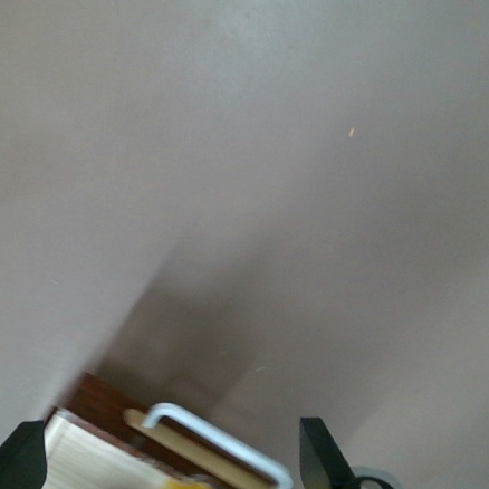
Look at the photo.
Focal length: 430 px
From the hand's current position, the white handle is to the left.
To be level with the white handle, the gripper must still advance 26 cm.
